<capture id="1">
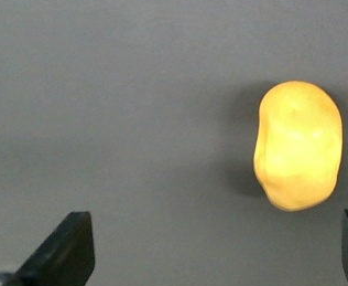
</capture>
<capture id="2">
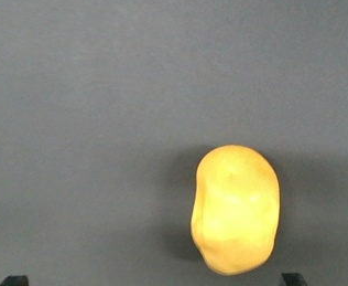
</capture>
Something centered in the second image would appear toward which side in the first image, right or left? right
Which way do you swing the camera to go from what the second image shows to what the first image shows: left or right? left
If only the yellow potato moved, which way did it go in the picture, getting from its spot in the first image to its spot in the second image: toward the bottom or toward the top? toward the bottom
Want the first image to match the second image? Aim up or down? up
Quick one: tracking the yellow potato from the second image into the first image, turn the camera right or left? right
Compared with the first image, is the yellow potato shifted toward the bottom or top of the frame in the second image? bottom
